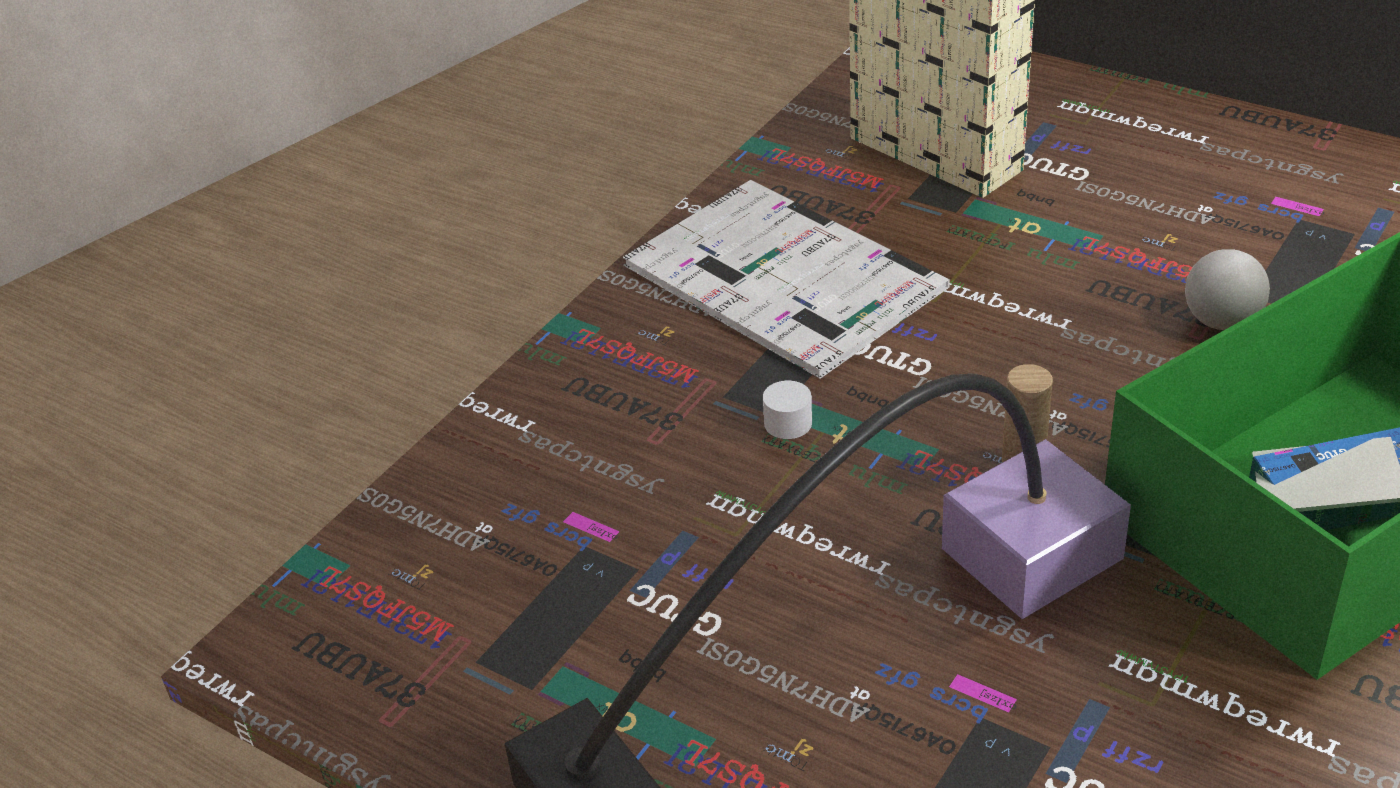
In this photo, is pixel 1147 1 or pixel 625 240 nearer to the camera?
pixel 1147 1

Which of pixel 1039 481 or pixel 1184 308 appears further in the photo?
pixel 1184 308

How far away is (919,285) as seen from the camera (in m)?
1.474

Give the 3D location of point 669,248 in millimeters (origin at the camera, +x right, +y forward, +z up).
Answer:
(-28, 1541, 132)

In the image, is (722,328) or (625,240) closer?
(722,328)

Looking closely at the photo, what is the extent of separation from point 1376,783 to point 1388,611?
5.10 inches

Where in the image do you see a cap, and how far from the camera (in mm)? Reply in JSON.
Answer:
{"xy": [787, 409], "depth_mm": 1332}

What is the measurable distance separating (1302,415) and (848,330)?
36.7 cm

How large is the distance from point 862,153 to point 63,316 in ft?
6.330

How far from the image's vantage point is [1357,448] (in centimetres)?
123.3

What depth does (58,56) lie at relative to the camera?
119.63 inches

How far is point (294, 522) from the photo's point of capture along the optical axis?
2.621 meters

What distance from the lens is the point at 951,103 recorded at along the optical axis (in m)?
1.552

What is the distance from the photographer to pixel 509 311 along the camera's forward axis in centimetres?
299.6

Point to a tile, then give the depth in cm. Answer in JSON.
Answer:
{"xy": [1342, 479], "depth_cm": 119.6}

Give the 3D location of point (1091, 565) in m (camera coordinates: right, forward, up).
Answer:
(0.277, 1.202, -0.121)

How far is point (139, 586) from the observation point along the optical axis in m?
2.538

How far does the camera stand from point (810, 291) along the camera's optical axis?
1.478 meters

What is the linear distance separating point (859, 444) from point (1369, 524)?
509 mm
